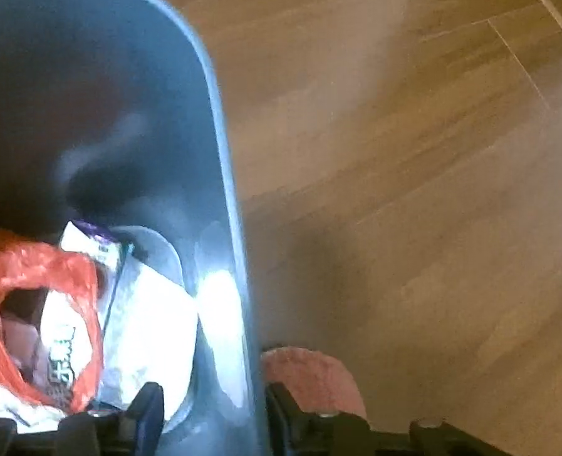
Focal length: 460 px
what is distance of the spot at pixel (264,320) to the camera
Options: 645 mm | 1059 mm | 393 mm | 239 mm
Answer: 393 mm
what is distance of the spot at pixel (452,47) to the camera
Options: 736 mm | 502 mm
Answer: 502 mm
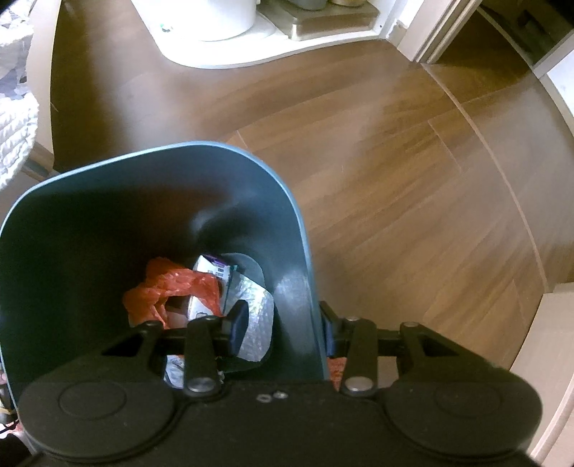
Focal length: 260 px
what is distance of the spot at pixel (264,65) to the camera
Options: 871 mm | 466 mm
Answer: 466 mm
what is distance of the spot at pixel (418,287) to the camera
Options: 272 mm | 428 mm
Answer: 428 mm
